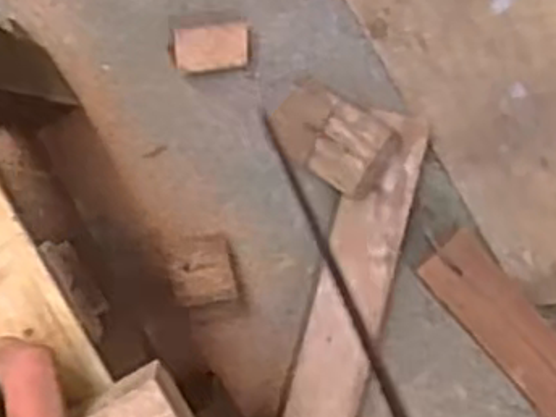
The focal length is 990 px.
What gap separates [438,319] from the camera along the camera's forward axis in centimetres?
85.4

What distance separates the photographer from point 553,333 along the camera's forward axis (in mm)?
825

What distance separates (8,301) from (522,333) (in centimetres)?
50.5

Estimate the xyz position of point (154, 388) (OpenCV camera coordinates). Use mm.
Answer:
(-50, 73, 405)

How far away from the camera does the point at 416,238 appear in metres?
0.845

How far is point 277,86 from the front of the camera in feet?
2.745

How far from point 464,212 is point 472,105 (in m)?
0.107

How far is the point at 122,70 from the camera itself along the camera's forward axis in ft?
2.728

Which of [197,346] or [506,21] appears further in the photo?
[197,346]

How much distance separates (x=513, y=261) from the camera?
841 mm

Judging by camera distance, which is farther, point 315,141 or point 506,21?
point 315,141

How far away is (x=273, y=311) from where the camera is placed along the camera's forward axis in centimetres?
85.5

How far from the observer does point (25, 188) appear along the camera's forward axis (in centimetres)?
70.6

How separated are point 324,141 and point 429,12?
130 mm

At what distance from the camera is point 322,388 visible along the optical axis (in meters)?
0.814

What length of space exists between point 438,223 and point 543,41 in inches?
8.29

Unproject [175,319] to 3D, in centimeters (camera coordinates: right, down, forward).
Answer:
(-8.5, 9.2, 82.7)

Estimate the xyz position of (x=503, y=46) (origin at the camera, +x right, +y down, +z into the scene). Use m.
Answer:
(0.164, -0.118, 0.725)

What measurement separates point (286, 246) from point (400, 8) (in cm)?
22.0

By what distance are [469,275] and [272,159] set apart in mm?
187
